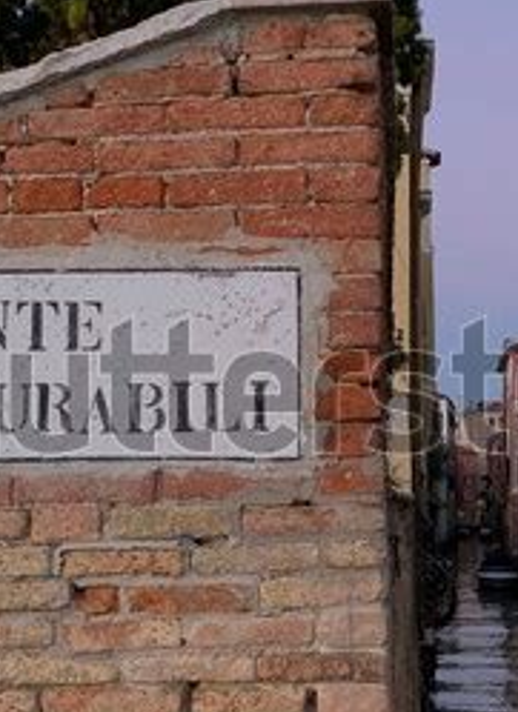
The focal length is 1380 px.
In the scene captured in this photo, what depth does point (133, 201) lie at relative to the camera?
2.87m

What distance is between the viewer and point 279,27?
290 centimetres

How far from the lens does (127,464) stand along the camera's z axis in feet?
9.20

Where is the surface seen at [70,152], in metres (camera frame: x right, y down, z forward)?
(-0.39, -0.42, 2.90)

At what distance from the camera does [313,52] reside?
2.88 m

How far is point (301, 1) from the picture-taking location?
2859 millimetres

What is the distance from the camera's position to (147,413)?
9.26ft

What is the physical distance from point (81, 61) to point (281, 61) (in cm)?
42

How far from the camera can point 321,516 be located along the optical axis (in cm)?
275

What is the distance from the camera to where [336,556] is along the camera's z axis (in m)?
2.74

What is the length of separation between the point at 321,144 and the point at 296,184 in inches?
3.9

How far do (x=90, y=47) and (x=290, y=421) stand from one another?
2.89ft

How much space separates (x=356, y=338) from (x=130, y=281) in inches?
18.9

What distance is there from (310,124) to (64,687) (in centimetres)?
125

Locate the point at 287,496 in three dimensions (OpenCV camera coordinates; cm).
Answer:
(6, 28, 277)

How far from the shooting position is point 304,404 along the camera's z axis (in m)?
2.79

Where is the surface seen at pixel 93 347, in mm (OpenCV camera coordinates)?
(-342, -17, 2853)

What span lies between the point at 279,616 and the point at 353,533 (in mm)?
222
